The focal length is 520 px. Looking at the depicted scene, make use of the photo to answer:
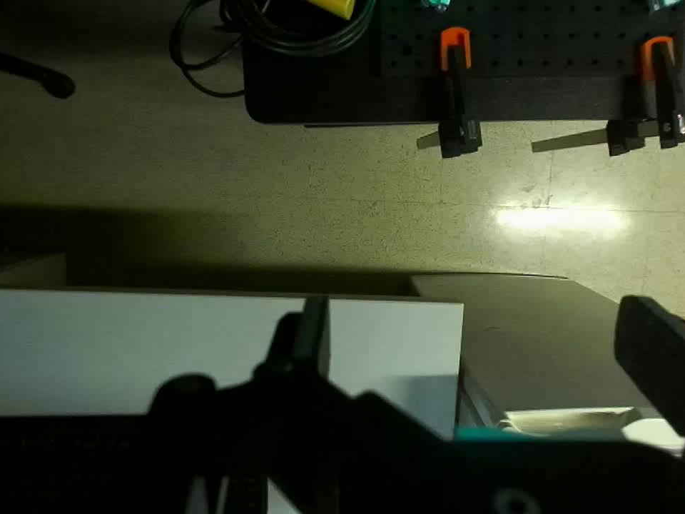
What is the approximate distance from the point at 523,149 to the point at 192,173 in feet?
3.492

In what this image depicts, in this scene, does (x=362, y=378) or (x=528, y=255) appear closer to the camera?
(x=362, y=378)

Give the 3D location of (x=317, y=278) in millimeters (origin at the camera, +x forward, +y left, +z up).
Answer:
(1750, 80, -73)

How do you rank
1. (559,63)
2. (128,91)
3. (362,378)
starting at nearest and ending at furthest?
1. (559,63)
2. (362,378)
3. (128,91)

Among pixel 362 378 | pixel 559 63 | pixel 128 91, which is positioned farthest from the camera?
pixel 128 91

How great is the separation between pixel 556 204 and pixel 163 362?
1350 millimetres

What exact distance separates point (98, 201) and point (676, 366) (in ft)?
5.990

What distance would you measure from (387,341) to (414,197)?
932 mm

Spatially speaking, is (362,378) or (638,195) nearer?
(362,378)

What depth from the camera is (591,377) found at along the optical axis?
829mm

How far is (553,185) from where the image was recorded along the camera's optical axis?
5.542 feet

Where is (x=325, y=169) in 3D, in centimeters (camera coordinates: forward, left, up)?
(168.2, 5.4, 28.0)

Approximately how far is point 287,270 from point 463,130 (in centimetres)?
122.9

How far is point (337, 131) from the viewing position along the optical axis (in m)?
1.659

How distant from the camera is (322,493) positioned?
10.0 cm

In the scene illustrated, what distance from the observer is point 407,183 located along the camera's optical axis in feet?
5.533

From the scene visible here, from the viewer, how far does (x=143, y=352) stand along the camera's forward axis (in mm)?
854

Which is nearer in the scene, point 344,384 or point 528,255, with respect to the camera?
point 344,384

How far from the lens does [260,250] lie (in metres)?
1.736

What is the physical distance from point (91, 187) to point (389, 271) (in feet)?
3.233

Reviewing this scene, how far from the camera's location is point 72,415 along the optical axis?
2.871 feet

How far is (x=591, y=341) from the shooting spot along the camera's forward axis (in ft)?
3.338

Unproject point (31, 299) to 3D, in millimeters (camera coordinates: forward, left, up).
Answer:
(843, 479, -66)
